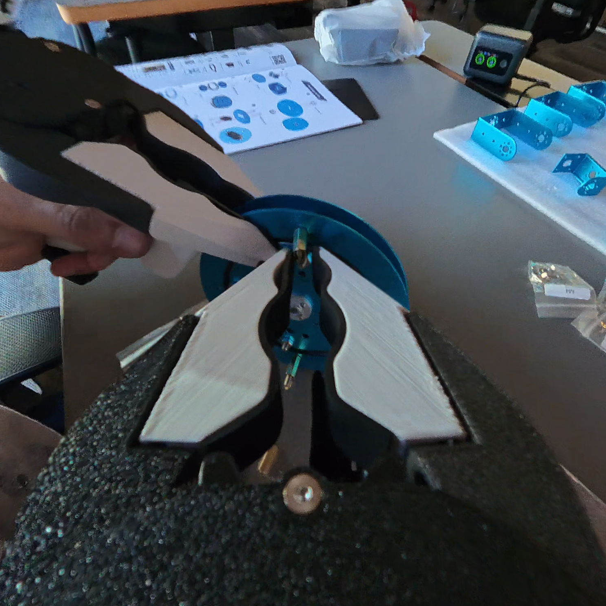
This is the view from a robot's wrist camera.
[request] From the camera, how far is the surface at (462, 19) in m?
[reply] 2.958 metres
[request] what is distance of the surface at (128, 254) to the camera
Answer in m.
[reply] 0.170 metres
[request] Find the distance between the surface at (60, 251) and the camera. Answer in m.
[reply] 0.193 metres
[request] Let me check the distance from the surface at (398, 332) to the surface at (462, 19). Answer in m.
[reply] 4.207 metres
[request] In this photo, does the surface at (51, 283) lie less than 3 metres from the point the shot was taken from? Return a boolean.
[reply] true
